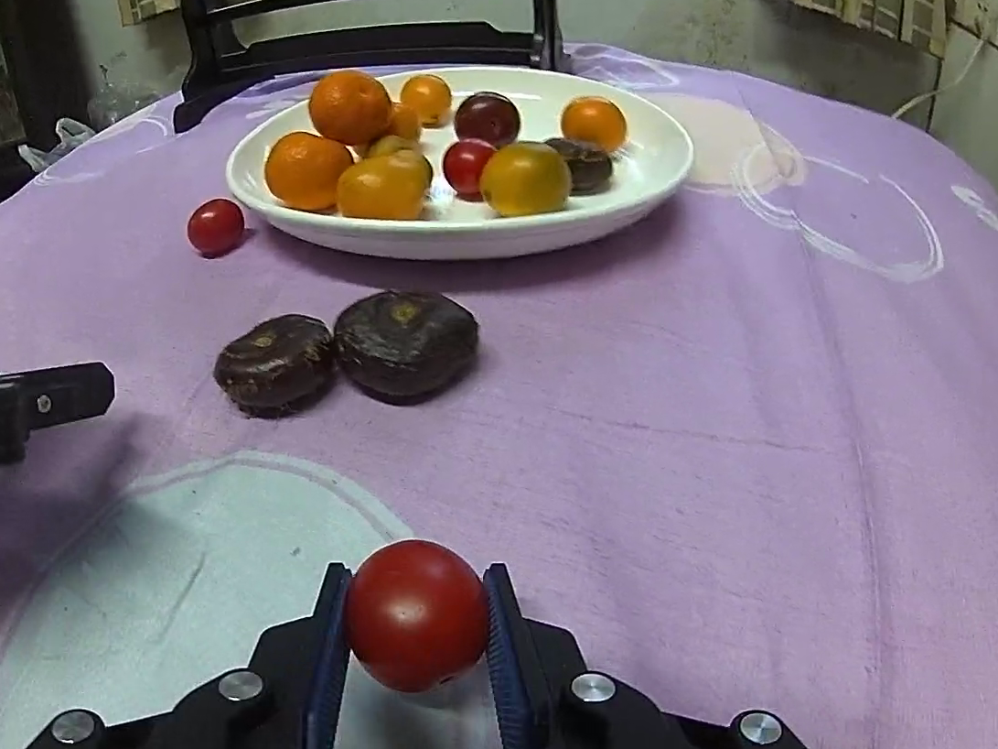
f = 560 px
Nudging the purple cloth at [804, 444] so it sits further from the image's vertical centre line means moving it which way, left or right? right
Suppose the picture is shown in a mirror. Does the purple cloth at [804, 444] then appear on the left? yes
